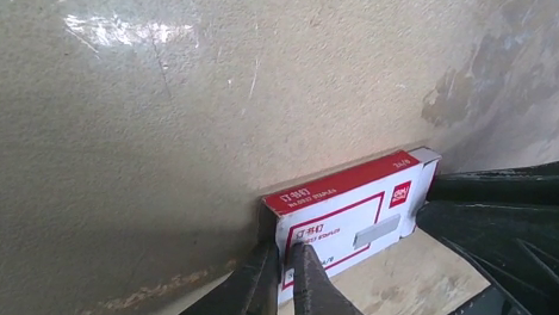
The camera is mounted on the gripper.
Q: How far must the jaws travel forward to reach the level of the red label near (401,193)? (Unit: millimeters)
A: about 29 mm
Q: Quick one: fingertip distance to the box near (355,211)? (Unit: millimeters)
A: about 28 mm
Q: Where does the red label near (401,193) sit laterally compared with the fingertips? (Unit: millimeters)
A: 42 mm to the right
